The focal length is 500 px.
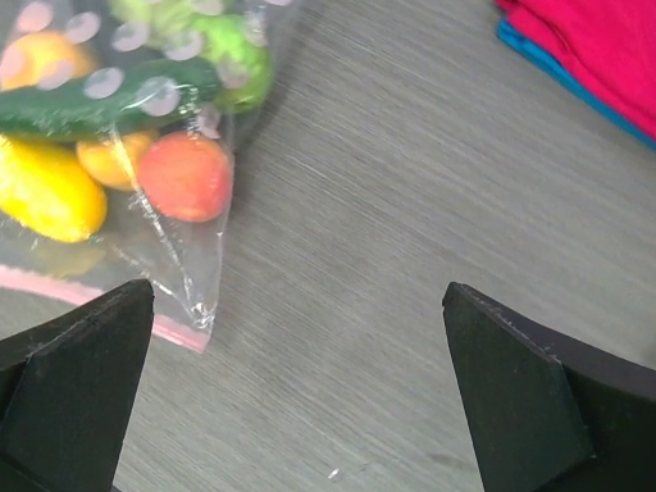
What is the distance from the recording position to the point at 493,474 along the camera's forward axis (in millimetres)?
114

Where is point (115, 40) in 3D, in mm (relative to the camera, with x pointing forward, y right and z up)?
(329, -144, 139)

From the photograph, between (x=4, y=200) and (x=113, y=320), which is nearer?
(x=113, y=320)

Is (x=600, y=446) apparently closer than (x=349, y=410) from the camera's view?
Yes

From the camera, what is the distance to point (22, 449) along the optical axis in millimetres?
81

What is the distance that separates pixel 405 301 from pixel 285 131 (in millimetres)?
169

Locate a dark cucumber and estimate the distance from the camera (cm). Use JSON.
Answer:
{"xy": [86, 100], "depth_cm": 30.9}

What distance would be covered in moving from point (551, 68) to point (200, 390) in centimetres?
38.0

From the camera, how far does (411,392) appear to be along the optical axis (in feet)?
1.224

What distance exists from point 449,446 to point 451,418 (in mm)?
19

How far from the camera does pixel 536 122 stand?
41.7cm

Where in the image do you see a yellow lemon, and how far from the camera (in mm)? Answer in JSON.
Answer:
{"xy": [36, 191], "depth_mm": 340}

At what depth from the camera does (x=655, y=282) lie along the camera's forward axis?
1.282ft

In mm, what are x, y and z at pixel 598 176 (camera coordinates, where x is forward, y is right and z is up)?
(408, 217, 56)

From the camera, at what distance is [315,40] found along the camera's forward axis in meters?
0.431

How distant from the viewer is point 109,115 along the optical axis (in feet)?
1.019

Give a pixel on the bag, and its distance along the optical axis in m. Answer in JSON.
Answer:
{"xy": [112, 81], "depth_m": 0.312}

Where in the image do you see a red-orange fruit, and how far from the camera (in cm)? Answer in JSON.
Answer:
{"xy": [186, 174], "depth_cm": 33.5}

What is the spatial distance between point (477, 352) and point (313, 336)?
0.264 m

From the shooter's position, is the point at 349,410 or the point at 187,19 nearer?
the point at 187,19

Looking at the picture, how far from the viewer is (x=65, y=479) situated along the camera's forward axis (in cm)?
9.5
